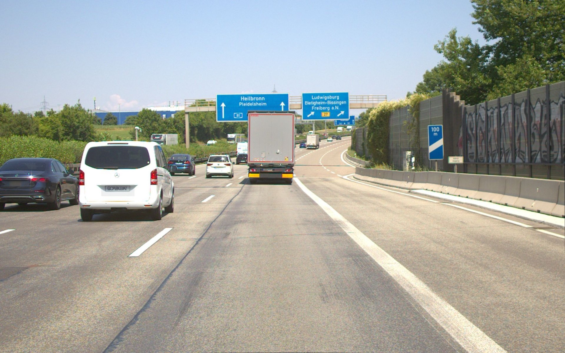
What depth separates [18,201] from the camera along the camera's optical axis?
26.2 metres

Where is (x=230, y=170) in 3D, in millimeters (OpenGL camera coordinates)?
(-3318, 138, -67285)

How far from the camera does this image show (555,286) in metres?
11.9

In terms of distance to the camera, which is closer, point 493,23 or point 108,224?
point 108,224

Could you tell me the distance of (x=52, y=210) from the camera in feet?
88.9

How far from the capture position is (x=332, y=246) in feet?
55.5

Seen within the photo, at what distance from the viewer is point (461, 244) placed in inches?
689

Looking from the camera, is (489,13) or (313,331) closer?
(313,331)

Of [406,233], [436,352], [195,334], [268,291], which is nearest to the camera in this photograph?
[436,352]

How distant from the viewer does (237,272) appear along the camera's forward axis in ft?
43.1

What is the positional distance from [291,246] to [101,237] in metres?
4.10

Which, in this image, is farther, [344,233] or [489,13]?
[489,13]

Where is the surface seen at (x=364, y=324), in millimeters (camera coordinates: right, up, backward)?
(763, -1372, -9204)

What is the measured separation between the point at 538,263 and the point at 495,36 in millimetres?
33644

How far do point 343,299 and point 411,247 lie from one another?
6455 mm

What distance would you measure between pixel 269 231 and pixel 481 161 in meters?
20.5

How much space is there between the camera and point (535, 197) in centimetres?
2582

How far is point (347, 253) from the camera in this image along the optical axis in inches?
633

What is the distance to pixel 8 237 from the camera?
19.0 metres

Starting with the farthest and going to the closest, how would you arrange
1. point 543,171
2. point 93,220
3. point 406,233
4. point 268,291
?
point 543,171, point 93,220, point 406,233, point 268,291

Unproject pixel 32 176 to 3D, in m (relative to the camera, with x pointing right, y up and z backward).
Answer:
(-6.43, -0.10, -26.11)

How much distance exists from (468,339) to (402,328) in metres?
0.71

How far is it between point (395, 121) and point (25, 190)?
46.7m
